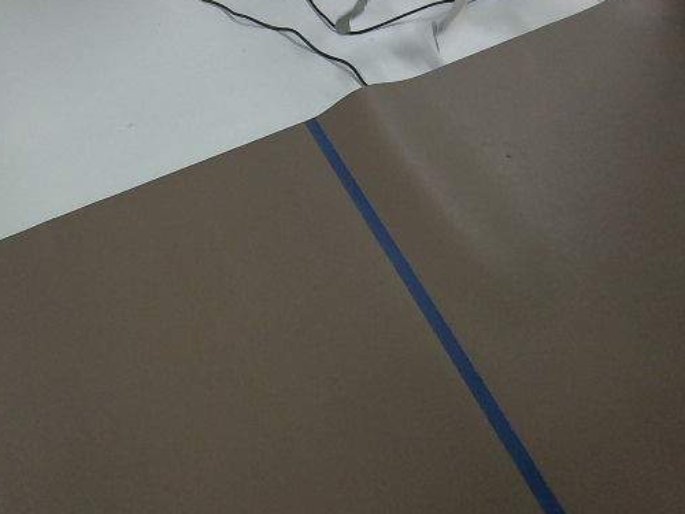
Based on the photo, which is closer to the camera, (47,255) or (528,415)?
(528,415)

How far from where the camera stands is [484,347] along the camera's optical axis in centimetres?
41.3

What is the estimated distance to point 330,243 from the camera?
46.7 centimetres

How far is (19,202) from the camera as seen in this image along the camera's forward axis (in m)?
0.657

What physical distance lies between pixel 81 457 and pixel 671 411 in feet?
1.175

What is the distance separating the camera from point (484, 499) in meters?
0.362

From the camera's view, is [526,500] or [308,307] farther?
[308,307]

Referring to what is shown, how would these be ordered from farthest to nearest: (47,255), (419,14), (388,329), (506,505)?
1. (419,14)
2. (47,255)
3. (388,329)
4. (506,505)

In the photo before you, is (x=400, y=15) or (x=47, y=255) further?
(x=400, y=15)

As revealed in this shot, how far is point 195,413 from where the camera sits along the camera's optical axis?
0.403 metres

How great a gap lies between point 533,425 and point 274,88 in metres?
0.485

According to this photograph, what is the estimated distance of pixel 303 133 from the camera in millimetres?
531

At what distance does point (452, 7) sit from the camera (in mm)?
772

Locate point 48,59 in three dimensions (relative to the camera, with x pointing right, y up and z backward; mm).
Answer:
(-369, 248, -785)

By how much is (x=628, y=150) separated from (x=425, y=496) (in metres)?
0.304

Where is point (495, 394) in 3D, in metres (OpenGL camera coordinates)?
(0.093, -0.084, -0.395)

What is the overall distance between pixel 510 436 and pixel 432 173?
208mm

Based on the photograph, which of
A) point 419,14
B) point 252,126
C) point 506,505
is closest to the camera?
point 506,505

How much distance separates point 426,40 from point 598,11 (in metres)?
0.211

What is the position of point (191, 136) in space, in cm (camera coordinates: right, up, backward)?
(-16.5, 13.2, -68.9)

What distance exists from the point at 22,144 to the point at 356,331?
496 mm

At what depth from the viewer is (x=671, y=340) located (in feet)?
1.332

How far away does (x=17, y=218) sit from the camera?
644mm
